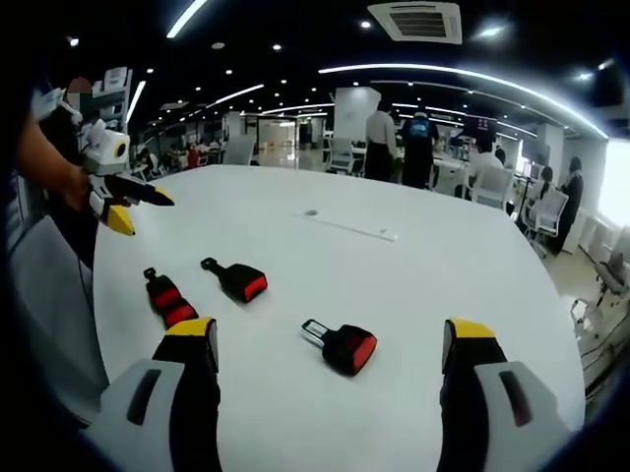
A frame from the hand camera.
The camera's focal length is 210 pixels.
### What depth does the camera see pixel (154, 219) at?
0.589m.

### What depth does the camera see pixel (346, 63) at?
3.787m.

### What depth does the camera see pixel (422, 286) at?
0.332m.

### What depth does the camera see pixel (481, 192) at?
1.807m.

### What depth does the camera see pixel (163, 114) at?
4.162m.

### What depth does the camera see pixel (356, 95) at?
4.166m.

